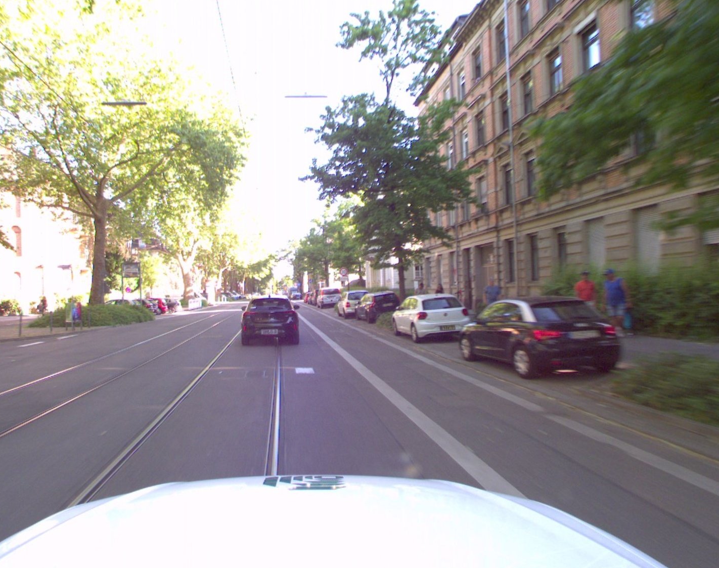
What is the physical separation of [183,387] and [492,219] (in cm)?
2054

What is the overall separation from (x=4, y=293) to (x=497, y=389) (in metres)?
50.7

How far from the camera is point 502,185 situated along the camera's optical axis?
80.6ft

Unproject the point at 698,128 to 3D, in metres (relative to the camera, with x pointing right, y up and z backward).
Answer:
(3.32, 1.53, -5.40)

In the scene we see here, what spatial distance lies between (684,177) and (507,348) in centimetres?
439

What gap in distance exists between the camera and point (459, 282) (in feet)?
98.7

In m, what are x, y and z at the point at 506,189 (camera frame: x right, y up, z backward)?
(6.80, 4.43, -24.53)

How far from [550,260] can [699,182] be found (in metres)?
15.5

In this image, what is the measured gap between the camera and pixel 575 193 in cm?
1904

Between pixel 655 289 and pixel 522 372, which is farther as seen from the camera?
pixel 655 289

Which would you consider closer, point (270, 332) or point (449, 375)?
point (449, 375)

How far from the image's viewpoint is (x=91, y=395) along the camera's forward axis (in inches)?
285

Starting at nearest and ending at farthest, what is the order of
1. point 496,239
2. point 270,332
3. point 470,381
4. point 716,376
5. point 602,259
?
point 716,376 → point 470,381 → point 270,332 → point 602,259 → point 496,239

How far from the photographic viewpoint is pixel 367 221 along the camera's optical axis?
1839 centimetres

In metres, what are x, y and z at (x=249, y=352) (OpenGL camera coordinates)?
(-2.86, -1.73, -12.27)

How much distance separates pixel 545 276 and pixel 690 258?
712cm

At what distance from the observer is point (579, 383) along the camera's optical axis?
338 inches

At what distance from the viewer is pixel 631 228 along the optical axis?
53.4 feet

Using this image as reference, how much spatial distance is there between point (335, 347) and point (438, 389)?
6.01 meters

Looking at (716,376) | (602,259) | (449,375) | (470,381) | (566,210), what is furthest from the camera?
(566,210)

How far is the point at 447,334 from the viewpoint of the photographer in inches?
594

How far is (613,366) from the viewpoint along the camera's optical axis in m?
9.30

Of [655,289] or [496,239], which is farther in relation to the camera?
[496,239]
